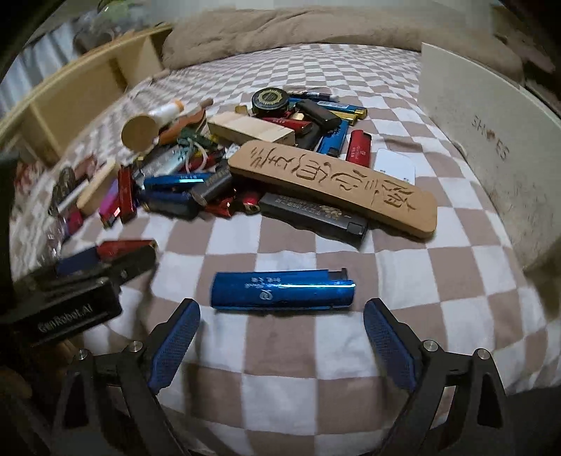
width of the shiny blue lighter at (277, 290)? Use millimeters. Leave out the unit.
21
What distance is the wooden block at (371, 193) from the camera at? Use millimeters. Leave out the unit.
137
